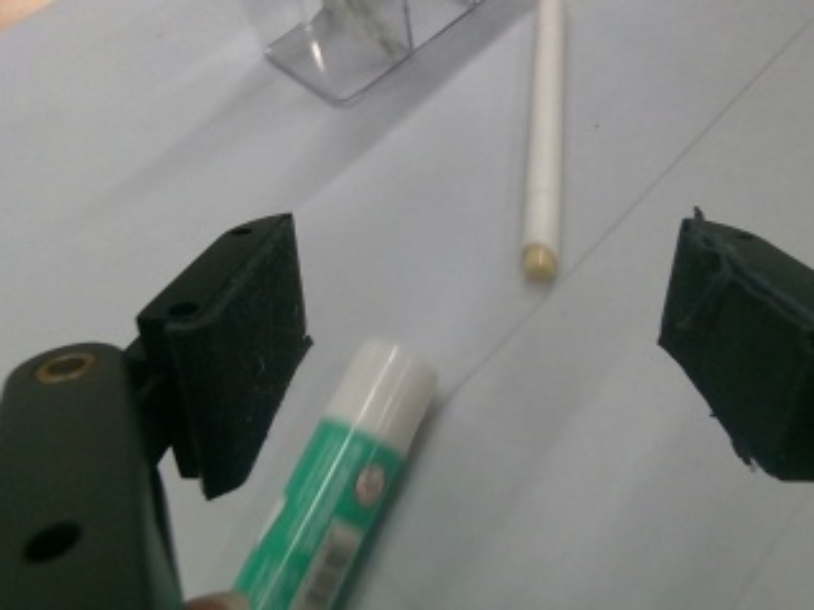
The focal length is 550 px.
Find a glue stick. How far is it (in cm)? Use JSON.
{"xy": [347, 489], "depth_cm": 13.8}
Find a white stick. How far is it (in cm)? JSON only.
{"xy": [545, 135], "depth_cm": 20.9}
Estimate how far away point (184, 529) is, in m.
0.16
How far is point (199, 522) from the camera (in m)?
0.16
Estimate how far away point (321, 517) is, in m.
0.13
